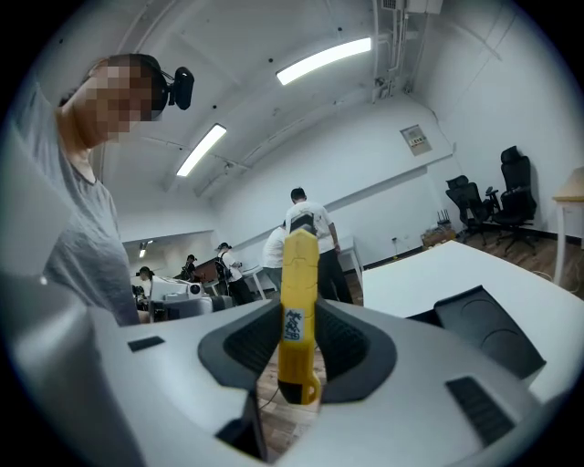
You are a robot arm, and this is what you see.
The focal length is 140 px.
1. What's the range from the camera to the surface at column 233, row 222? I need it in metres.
3.33m
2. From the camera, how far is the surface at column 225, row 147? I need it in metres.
2.28m
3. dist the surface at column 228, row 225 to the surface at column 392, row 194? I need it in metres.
3.80m
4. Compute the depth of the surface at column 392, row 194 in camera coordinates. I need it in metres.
2.13m
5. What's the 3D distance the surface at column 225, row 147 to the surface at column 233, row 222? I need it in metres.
1.79m
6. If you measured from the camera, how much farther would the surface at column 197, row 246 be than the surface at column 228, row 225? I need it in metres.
0.63m
